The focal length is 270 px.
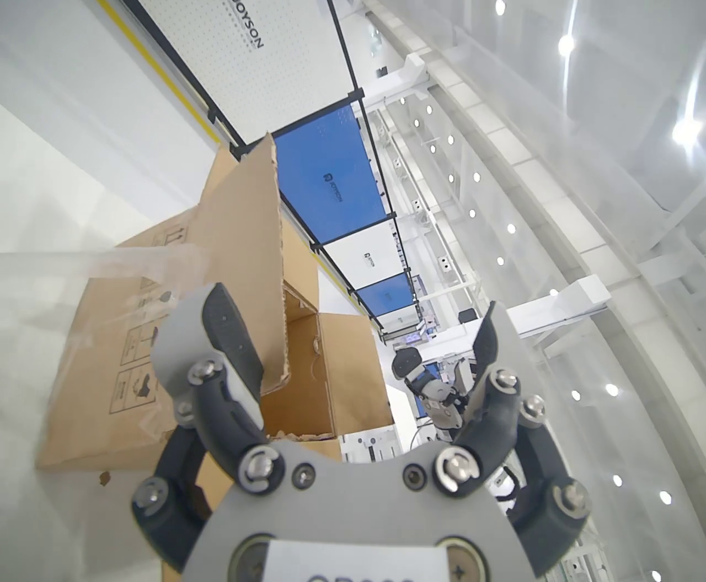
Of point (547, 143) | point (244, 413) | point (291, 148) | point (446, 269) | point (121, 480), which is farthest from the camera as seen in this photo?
point (446, 269)

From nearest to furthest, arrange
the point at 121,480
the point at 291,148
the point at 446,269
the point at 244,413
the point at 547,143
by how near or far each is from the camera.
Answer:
the point at 244,413
the point at 121,480
the point at 291,148
the point at 547,143
the point at 446,269

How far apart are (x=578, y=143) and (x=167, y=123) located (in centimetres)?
545.8

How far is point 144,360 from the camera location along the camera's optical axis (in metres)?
0.21

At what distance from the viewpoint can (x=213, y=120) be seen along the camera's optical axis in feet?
6.66

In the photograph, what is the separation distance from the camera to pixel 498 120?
5309 millimetres

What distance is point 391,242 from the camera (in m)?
3.92

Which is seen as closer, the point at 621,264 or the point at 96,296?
the point at 96,296

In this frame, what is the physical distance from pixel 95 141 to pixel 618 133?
5535 mm

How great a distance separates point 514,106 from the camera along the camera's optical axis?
486.6cm

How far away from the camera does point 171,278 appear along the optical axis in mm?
232

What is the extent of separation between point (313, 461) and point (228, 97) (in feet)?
8.50

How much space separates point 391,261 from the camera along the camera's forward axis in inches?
170.53

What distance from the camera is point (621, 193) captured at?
3.65 meters

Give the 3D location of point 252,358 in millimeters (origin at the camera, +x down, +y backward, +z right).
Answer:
(27, -104, -43)

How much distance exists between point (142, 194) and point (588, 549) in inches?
330.07

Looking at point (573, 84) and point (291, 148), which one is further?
point (573, 84)

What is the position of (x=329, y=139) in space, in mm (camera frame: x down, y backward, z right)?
(-1390, -2381, -280)

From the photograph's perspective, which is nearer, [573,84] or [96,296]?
[96,296]

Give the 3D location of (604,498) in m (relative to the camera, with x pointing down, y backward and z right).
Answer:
(3.962, -4.467, 4.645)

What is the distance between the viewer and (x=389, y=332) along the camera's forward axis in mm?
6699

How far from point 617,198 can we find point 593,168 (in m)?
0.61

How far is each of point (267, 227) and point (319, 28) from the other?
2303 millimetres
